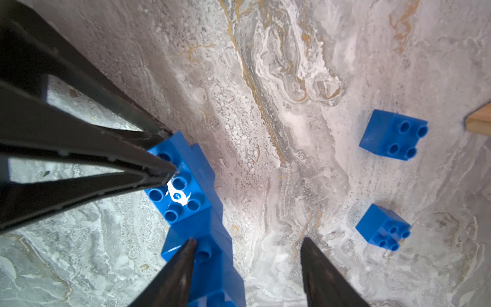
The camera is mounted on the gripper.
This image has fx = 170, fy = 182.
Splitting the picture with one vertical line so the smaller blue lego brick at [394, 132] and the small blue square brick at [193, 179] land on different sides, which side gets the smaller blue lego brick at [394, 132]: right or left? Answer: right
Which direction, left or right, must x grow across the image so that the smaller blue lego brick at [394, 132] gets a smaller x than the small blue square brick at [193, 179]? Answer: left
Scanning this photo from top to bottom, which do you reach first, the small blue square brick at [193, 179] or the smaller blue lego brick at [394, 132]? Answer: the smaller blue lego brick
